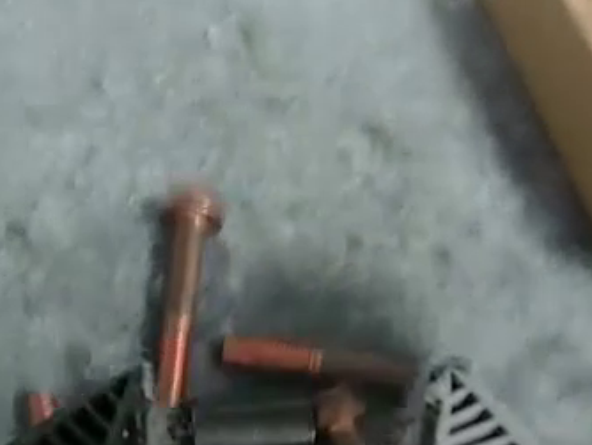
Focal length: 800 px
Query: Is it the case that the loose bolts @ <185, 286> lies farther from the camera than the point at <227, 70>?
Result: No.
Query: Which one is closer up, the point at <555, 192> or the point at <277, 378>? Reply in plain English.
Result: The point at <277, 378> is closer.
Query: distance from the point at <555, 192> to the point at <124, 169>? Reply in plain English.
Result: About 5.4 inches, straight-line.
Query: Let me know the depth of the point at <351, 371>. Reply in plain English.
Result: 8.6 inches, roughly.
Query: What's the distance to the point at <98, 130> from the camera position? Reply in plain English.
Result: It's about 9.6 inches away.
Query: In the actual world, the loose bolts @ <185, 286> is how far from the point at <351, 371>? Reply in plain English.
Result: Somewhere around 2.0 inches.
